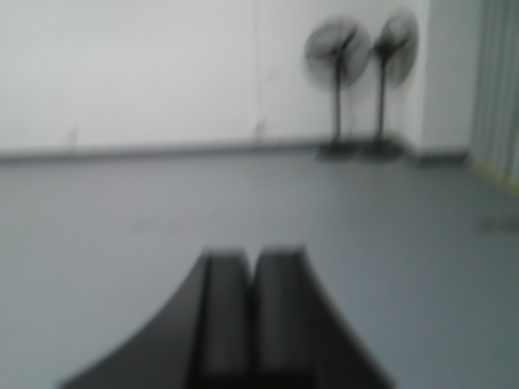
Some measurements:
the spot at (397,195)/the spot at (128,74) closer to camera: the spot at (397,195)
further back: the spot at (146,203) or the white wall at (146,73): the white wall at (146,73)
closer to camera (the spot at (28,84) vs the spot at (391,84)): the spot at (391,84)
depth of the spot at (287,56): 3.90m
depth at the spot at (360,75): 3.86m
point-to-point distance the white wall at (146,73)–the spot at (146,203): 1.72m
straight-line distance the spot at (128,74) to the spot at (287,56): 1.62m
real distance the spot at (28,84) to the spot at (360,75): 3.39m
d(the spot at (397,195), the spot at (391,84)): 1.39m
